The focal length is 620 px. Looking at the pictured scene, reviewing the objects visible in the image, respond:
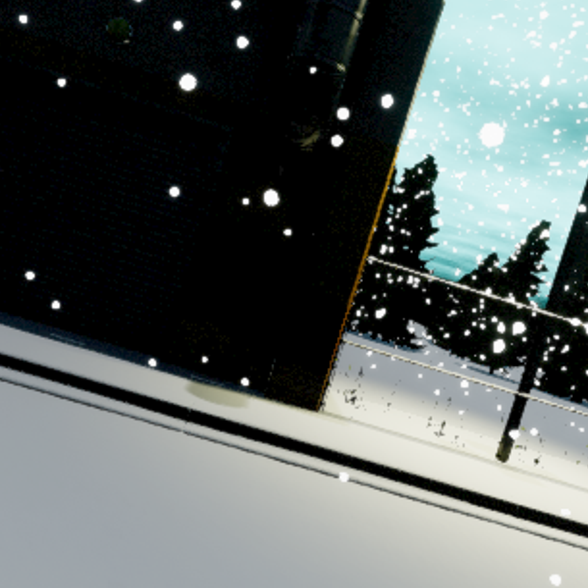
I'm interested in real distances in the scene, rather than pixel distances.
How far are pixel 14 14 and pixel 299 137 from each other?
5819 mm

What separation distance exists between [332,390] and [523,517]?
6731 mm

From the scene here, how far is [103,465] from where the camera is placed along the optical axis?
20.9 feet

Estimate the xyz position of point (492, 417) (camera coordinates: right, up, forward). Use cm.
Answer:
(636, -400, 1966)

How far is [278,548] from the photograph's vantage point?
5683 mm

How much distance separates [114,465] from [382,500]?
3589mm

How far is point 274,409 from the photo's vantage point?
33.8 ft

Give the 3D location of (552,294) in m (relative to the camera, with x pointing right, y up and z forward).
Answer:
(4.93, -0.03, 11.81)

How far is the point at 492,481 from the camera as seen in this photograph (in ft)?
32.7

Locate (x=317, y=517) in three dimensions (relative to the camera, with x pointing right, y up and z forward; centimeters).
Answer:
(26, -249, 674)

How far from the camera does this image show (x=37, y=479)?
18.3ft

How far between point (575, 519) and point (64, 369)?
775 cm

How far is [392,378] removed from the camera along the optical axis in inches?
863

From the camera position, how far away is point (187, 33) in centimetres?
1127

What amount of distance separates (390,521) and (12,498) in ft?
14.1

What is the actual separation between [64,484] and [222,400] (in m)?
4.33

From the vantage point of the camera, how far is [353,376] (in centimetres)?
1914

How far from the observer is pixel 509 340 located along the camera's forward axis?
42903mm
